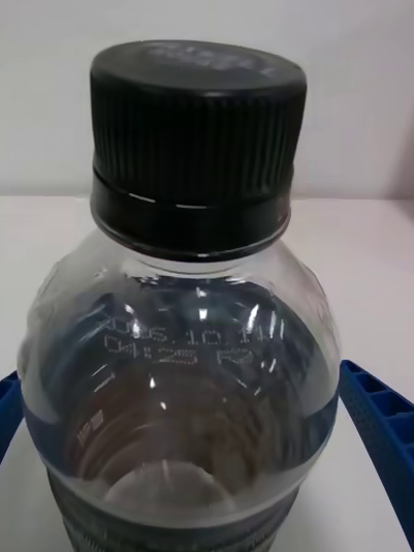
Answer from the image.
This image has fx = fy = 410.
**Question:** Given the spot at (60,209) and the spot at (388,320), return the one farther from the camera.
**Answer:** spot at (60,209)

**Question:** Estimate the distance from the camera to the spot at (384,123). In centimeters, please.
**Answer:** 37.3

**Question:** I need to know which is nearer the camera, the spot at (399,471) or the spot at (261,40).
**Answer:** spot at (399,471)

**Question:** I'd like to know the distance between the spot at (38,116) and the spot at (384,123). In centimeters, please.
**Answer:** 31.0

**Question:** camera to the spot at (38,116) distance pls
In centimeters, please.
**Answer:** 33.9

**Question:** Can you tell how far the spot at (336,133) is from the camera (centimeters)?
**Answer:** 37.4

